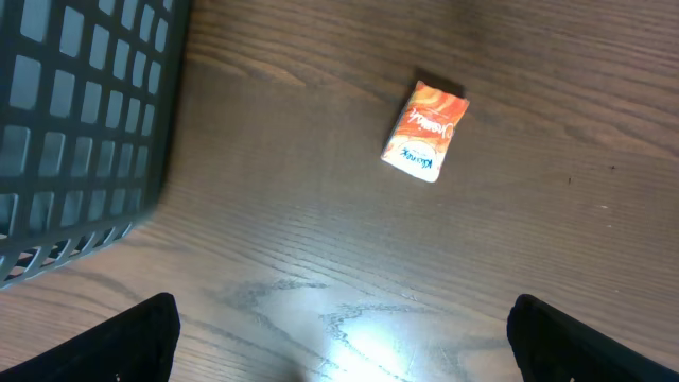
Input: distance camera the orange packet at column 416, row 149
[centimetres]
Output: I'd estimate 28.8 cm.
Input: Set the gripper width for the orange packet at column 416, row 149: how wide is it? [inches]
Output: Approximately 1.8 in.
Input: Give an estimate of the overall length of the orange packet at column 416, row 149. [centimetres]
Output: 7.3 cm.
